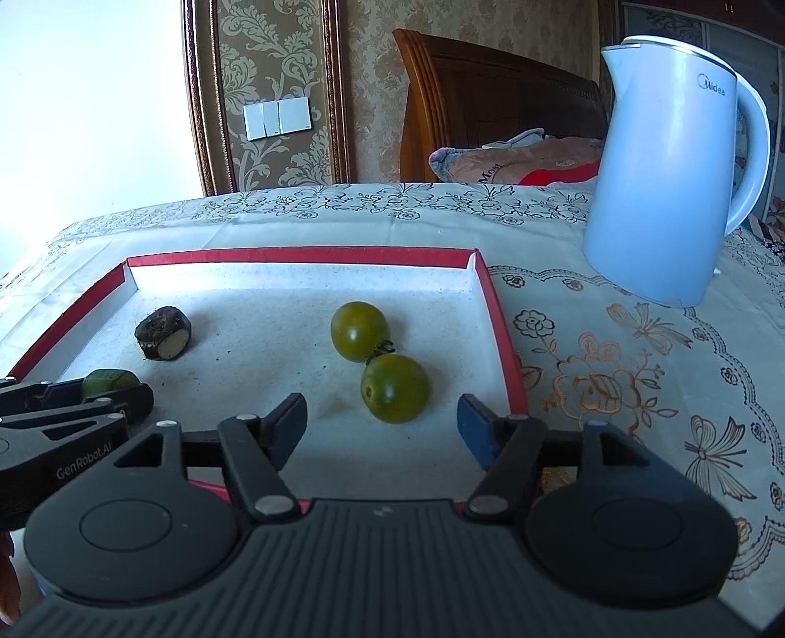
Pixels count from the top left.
[INFO] the green tomato located at (393, 384) real width: 1.3 inches
[INFO] the light blue electric kettle located at (663, 209) ↔ the tray located at (260, 308) distance: 13.3 inches
[INFO] farther object (the green tomato located at (393, 384) | the tray located at (260, 308)): the tray
